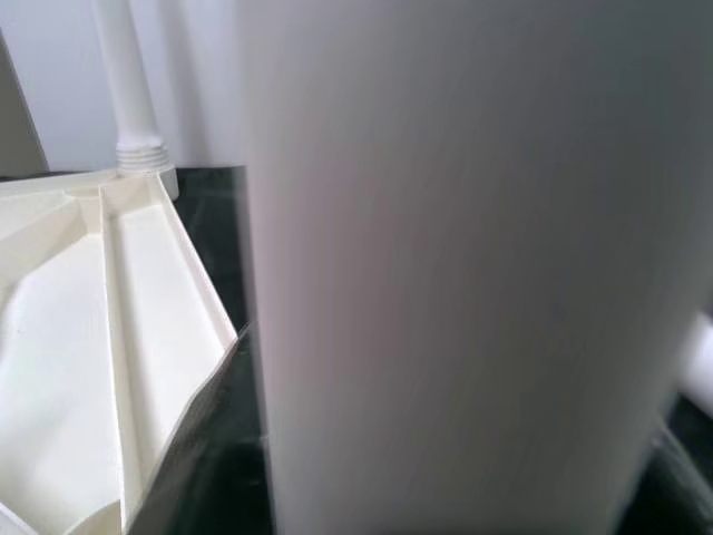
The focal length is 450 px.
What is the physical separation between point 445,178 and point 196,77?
1.986ft

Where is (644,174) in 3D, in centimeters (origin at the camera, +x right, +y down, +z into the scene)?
(3.0, -0.9, 4.6)

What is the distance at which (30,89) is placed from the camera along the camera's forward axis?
1.884 ft

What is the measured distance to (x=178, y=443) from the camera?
0.215ft

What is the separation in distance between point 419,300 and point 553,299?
0.051 ft

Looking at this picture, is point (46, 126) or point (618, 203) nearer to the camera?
point (618, 203)

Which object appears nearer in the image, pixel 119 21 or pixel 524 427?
pixel 524 427

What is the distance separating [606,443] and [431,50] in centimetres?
5.5

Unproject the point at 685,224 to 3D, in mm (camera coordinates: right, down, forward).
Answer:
(36, -4, 49)

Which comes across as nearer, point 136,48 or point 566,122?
point 566,122

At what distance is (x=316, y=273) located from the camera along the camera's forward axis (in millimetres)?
56

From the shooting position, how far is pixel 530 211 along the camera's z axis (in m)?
0.05

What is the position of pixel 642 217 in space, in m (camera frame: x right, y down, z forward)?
(0.031, -0.005, 0.048)

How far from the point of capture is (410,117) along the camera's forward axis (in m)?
0.05

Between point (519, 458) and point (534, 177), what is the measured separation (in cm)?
3.9

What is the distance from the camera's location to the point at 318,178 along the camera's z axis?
0.170 ft

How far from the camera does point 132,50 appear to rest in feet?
1.50

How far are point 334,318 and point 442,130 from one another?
0.03 m

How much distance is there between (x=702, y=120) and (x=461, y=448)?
48 mm

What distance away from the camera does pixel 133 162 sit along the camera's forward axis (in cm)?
46.9

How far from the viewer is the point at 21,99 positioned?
0.58 m
